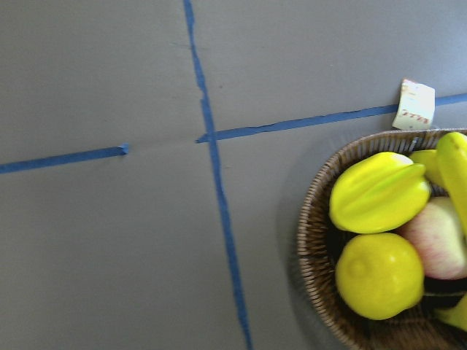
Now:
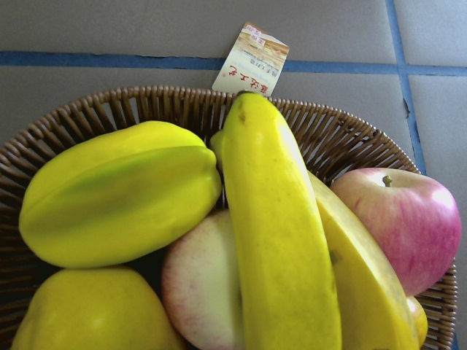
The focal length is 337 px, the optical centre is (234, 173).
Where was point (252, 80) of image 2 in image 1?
[418, 116]
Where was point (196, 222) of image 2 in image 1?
[423, 205]
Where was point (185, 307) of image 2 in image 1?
[433, 248]
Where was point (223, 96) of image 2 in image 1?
[416, 132]
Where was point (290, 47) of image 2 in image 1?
[435, 89]
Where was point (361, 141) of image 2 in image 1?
out of view
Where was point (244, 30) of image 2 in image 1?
[403, 84]
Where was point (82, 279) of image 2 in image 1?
[378, 238]
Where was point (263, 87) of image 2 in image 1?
[425, 119]
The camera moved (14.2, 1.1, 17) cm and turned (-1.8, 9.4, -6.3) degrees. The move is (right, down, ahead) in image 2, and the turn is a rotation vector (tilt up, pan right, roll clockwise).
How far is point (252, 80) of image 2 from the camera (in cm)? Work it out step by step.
In image 1: (418, 116)
Lens distortion: small
With the camera's turn undone = (418, 116) rotated by (1.8, -9.4, 6.3) degrees = (358, 126)
Disparity in x = 358 − 252 = 106 px
Pixels from centre = 358 − 234 = 124 px
Depth = (focal length × move right − pixels from centre × move ahead) ÷ disparity = (337 × 14.2 − 124 × 17) ÷ 106 = (4785.4 − 2108) ÷ 106 = 2677.4 ÷ 106 = 25.3 cm
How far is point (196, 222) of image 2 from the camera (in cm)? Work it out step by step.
In image 1: (423, 205)
Lens distortion: small
With the camera's turn undone = (423, 205) rotated by (1.8, -9.4, 6.3) degrees = (352, 209)
Disparity in x = 352 − 196 = 156 px
Pixels from centre = 352 − 234 = 118 px
Depth = (focal length × move right − pixels from centre × move ahead) ÷ disparity = (337 × 14.2 − 118 × 17) ÷ 156 = (4785.4 − 2006) ÷ 156 = 2779.4 ÷ 156 = 17.8 cm
